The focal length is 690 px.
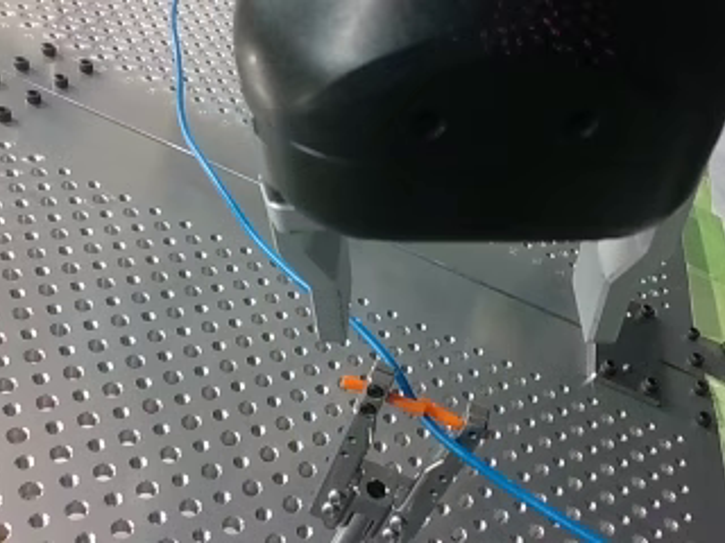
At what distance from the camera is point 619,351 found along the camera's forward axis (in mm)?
467

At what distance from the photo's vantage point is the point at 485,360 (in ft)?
1.398

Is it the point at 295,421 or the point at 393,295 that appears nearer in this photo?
the point at 295,421

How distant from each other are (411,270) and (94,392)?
21.9cm

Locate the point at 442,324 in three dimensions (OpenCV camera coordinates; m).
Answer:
(0.052, 0.034, 0.439)

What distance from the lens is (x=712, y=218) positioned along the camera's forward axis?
672 mm

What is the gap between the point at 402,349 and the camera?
0.413 m

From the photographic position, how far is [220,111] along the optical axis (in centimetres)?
55.0

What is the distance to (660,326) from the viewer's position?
1.666 feet

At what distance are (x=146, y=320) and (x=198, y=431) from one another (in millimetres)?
79

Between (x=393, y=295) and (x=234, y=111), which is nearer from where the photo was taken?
(x=393, y=295)

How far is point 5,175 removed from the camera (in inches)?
16.74

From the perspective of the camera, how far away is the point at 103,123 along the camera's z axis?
1.610 ft

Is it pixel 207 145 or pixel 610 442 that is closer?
pixel 610 442

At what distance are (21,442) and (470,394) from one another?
23.0 centimetres

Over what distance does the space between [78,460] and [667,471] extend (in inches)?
12.83

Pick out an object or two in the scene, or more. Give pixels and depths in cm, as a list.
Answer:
- perforated desk (62, 340): 35.1 cm
- orange-tabbed fork clip (433, 412): 17.0 cm

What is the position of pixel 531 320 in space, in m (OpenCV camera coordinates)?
(0.117, 0.034, 0.470)
